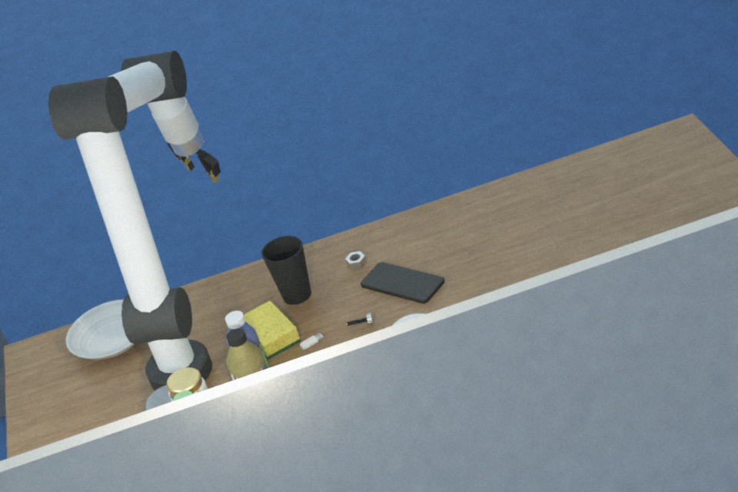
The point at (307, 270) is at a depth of 2.3 m.
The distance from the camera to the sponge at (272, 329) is 2.2 m.
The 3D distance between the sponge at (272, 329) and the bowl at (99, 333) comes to 0.4 m.
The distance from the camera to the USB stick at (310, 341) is 2.2 m.
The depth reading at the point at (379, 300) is 2.3 m.
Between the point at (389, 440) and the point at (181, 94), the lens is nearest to the point at (389, 440).
